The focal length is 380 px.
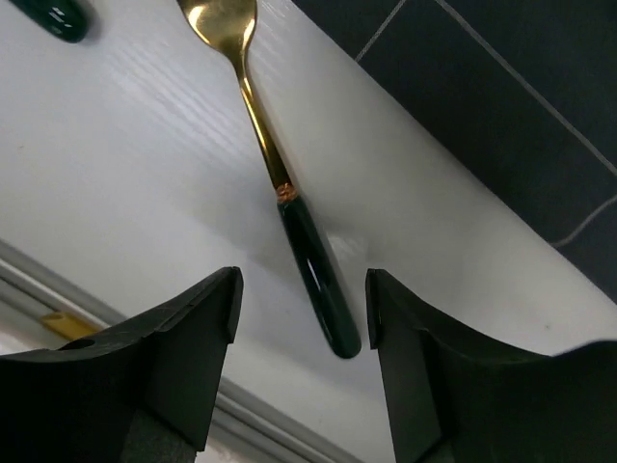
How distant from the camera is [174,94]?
130mm

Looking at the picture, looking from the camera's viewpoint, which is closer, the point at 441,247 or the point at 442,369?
the point at 442,369

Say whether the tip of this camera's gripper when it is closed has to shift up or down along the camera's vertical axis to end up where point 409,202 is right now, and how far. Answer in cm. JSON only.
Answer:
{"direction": "up", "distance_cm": 2.9}

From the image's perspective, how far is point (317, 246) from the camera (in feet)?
0.490

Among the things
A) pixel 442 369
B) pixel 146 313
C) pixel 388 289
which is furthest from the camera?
pixel 388 289

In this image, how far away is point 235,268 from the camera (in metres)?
0.155

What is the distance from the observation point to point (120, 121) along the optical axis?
137mm

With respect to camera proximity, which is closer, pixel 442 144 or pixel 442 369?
pixel 442 369

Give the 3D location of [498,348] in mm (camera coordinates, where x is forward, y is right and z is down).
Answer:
(73, 35, 23)

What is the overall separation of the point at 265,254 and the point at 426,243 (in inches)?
2.58

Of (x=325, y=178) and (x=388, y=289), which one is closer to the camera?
(x=388, y=289)

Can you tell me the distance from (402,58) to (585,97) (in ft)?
0.190

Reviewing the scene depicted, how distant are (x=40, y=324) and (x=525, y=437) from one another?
23.2cm

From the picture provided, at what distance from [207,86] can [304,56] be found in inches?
1.36

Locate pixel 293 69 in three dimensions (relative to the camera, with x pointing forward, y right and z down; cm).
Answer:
(12.2, -0.8, -5.1)

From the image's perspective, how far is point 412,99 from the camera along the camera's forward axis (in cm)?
12.1

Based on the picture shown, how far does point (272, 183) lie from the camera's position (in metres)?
0.143

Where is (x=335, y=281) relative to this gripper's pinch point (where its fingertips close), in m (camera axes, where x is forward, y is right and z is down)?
(0.010, 0.013, 0.003)

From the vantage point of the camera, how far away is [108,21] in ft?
0.396

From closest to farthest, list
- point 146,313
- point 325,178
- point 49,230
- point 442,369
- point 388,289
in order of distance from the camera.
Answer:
point 442,369 < point 146,313 < point 388,289 < point 325,178 < point 49,230

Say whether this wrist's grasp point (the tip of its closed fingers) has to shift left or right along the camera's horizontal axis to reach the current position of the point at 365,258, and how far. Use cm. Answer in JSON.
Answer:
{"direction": "right", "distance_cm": 2.6}

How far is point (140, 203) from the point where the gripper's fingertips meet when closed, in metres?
0.073

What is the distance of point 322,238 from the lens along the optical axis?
152mm

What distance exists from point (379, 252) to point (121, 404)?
0.108 metres

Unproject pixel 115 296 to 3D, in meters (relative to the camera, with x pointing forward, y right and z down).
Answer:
(0.181, -0.097, 0.033)

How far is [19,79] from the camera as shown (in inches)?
5.23
